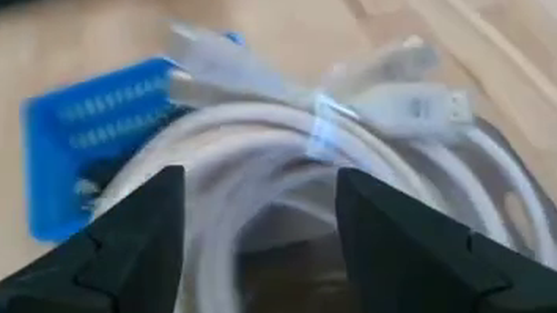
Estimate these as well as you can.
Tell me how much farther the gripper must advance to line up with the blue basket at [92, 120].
22.7 cm.
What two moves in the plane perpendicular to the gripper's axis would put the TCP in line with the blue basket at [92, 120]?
9.7 cm left, then 8.0 cm down.
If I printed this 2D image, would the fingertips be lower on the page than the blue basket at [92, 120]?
Yes.
